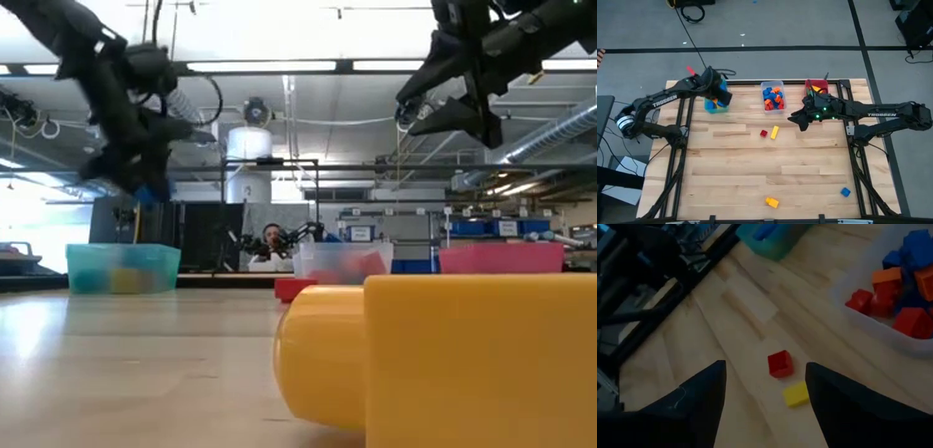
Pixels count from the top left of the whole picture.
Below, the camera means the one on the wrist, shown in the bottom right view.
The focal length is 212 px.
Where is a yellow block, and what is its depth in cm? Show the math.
Pixel: (797, 394)
Endpoints: (793, 384), (799, 405)
Span in the image = √((799 − 793)² + (405 − 384)²) = 22 px
True span ≈ 2.9 cm
Depth = focal length × true span ÷ span in the image = 212 × 2.9 ÷ 22 = 27.9 cm
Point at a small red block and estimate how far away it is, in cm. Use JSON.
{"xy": [780, 363], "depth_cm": 31.2}
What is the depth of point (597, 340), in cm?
66.2
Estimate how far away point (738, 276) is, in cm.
52.0
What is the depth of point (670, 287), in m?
0.680
